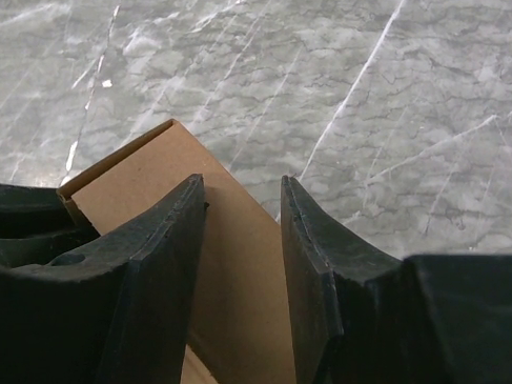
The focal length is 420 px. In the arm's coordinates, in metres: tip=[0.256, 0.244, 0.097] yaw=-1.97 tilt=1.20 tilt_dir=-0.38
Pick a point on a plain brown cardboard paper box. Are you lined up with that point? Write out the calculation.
Plain brown cardboard paper box: at (240, 338)
Spot straight below the gripper: (242, 189)
Gap right in the picture ≈ 0.001 m
Gap up in the picture ≈ -0.049 m
Picture right, in the arm's axes = (cos(yaw), sin(yaw)) = (cos(-1.97), sin(-1.97)) = (-0.389, -0.921)
Picture up, in the arm's axes = (-sin(yaw), cos(yaw)) = (0.921, -0.389)
Move = gap right × picture right + gap up × picture up = 0.001 × (-0.389, -0.921) + (-0.049) × (0.921, -0.389) = (-0.046, 0.018) m
Target = tip + move = (0.256, 0.244) + (-0.046, 0.018) = (0.210, 0.262) m
Length of the move = √((-0.046)² + 0.018²) = 0.049 m
Lined up (within 0.02 m)? 0.049 ≥ 0.02, so no
